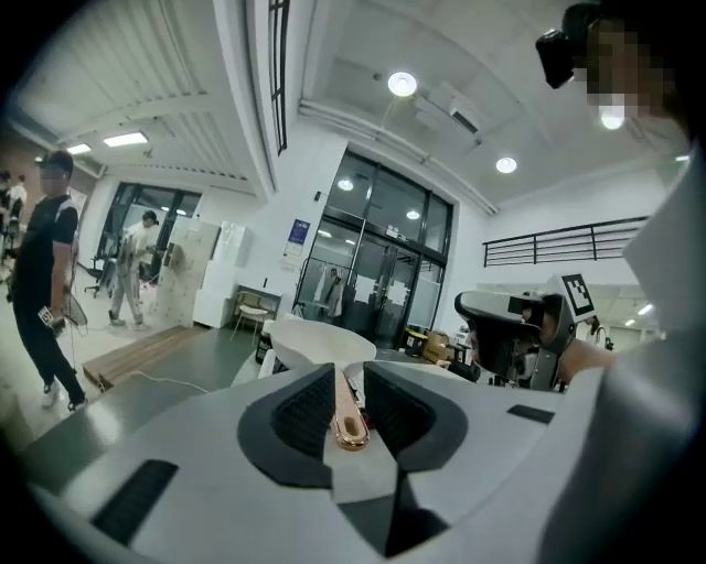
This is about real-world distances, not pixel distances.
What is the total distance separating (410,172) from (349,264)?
2808mm

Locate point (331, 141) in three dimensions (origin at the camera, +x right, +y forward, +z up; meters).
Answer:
(-0.354, 3.004, 3.088)

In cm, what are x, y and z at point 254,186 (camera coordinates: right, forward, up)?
(-147.4, 222.3, 151.3)

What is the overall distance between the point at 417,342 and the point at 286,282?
2937 mm

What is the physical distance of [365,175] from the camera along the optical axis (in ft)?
11.476

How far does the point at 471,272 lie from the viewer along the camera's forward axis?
3883mm

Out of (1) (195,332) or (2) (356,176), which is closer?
(1) (195,332)

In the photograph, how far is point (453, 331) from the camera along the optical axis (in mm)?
3715

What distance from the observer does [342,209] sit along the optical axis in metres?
3.314

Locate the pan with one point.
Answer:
(321,339)

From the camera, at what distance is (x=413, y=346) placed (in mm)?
3347

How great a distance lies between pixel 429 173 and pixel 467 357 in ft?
13.765

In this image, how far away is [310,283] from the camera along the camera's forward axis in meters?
3.041

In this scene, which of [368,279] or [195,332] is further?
[368,279]

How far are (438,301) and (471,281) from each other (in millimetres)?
1164

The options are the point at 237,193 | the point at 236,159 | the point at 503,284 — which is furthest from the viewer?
the point at 503,284

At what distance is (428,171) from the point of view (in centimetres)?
354.3

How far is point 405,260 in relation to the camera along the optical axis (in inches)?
144.89
